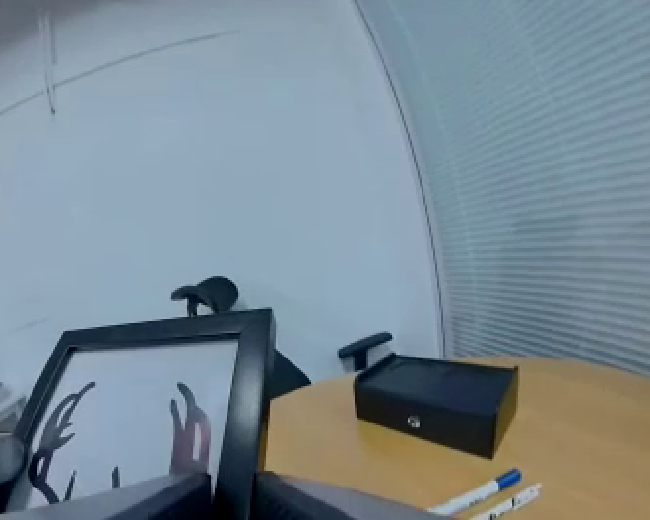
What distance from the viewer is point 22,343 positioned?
3.030ft

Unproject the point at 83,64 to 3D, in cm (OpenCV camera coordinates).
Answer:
(-110.3, -108.4, 110.3)

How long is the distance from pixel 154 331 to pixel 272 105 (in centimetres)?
146.2

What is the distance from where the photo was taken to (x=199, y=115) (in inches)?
49.94

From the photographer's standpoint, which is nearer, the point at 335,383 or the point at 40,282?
the point at 335,383

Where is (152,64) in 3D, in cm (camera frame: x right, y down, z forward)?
(-75.2, -100.8, 121.4)

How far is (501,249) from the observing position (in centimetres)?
94.0

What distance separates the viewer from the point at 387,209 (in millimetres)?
1450

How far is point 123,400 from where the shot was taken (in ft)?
0.355

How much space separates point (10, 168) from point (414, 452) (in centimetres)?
191.1

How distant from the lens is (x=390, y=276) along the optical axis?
1.487m

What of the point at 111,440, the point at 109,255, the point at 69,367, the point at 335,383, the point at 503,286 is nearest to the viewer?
the point at 111,440

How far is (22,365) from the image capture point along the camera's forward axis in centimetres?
91.2

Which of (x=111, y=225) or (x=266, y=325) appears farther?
(x=111, y=225)

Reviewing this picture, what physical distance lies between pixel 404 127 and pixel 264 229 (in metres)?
0.714

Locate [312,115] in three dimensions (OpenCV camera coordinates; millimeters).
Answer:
(-35, -686, 1419)

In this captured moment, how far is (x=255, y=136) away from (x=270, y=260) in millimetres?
575

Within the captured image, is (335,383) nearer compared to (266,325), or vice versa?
(266,325)

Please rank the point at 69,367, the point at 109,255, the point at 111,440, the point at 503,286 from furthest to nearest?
the point at 109,255 > the point at 503,286 > the point at 69,367 > the point at 111,440

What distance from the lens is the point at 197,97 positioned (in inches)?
50.01

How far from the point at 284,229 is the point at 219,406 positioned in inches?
49.89

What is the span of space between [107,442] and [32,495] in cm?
6.0

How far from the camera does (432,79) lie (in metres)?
1.029
